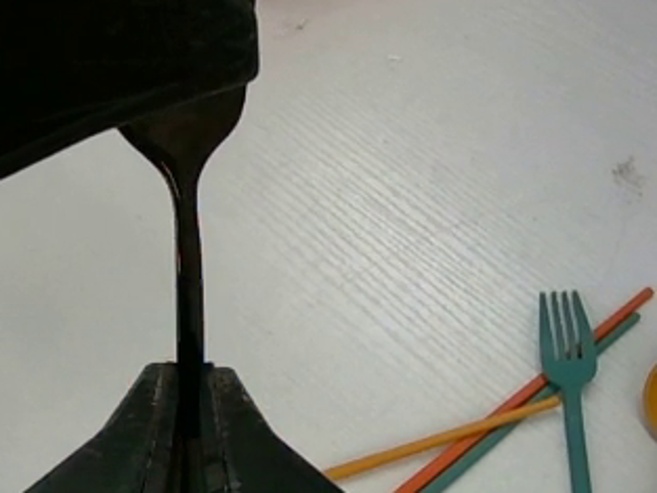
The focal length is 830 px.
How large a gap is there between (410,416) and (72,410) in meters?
0.175

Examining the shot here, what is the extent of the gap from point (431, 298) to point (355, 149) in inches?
3.58

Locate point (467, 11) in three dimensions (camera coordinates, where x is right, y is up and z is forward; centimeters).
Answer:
(7.3, 12.8, 47.0)

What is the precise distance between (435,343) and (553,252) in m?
0.071

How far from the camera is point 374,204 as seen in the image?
0.440 metres

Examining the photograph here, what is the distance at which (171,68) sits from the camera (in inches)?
4.58

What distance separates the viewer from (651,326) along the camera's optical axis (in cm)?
40.2

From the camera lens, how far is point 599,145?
17.10 inches

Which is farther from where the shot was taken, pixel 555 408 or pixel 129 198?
pixel 129 198

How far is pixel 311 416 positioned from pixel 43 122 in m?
0.315

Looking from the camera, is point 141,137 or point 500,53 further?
point 500,53

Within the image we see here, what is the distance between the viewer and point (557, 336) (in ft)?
1.309

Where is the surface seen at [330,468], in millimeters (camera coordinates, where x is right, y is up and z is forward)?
(0, -105, 393)

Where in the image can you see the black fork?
[192, 168]

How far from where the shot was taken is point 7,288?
45.3 cm

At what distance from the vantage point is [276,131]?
0.462 meters

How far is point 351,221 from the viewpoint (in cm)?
43.8

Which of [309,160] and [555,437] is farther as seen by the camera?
[309,160]
